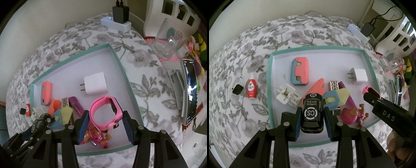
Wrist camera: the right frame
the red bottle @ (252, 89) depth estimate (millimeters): 165
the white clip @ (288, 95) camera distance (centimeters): 13.9
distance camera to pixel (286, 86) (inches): 5.6
